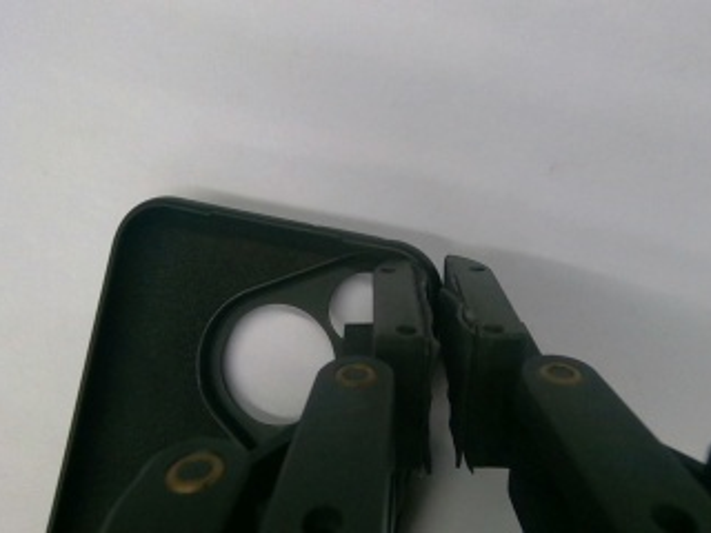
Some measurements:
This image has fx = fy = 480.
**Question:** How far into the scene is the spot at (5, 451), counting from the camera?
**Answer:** 13.7 centimetres

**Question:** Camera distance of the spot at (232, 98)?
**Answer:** 13.4 centimetres

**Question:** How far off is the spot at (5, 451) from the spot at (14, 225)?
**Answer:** 6.3 centimetres

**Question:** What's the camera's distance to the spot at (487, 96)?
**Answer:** 12.0 centimetres

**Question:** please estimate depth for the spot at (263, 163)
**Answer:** 13.0 centimetres

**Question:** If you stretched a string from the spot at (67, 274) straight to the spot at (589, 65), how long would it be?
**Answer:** 14.9 centimetres

